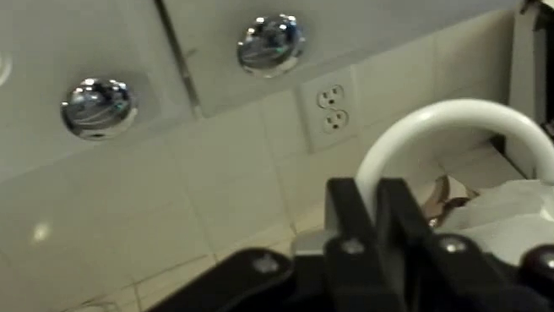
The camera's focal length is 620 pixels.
Query: The knob at (x=270, y=46) width in centimetres?
Result: Approx. 3.0 cm.
